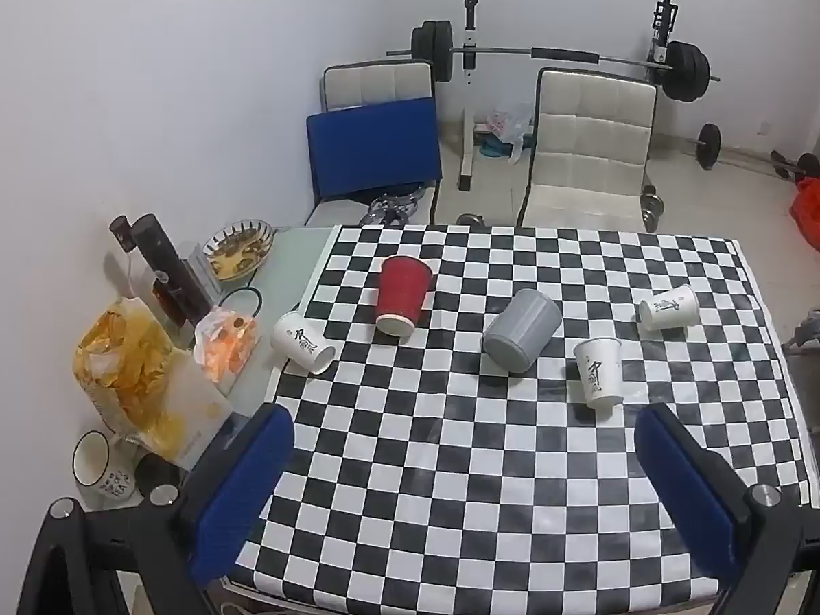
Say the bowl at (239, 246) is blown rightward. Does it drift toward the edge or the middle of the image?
The middle.
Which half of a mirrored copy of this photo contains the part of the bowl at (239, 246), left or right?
Right.
